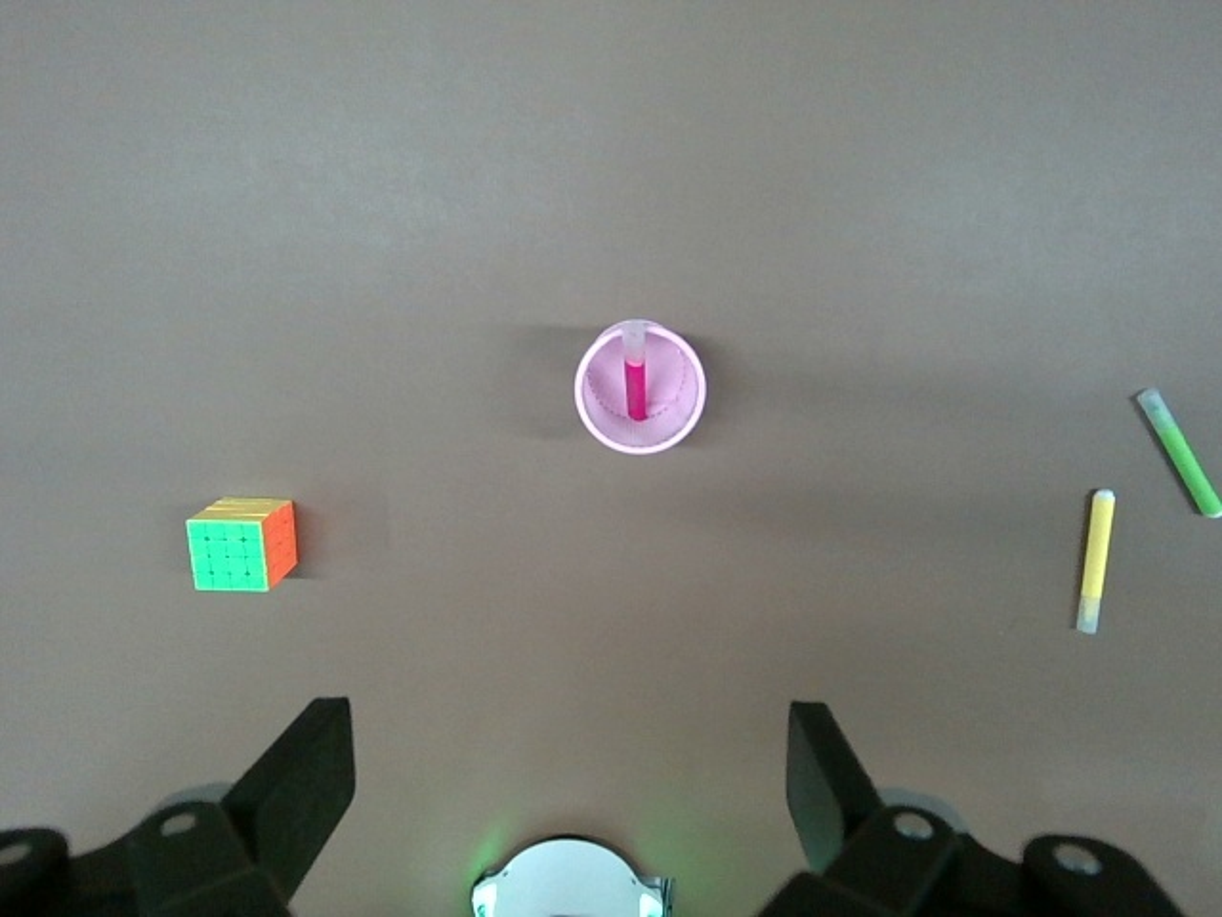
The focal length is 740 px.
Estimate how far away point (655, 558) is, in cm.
64.4
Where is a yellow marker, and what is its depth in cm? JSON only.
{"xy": [1104, 501], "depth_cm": 62.6}
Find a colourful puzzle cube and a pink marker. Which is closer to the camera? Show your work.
Colourful puzzle cube: at (243, 539), depth ~ 57.4 cm
Pink marker: at (634, 329), depth ~ 48.5 cm
Depths: 48.5 < 57.4
Answer: pink marker
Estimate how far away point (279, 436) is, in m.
0.612
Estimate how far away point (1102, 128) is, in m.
0.555
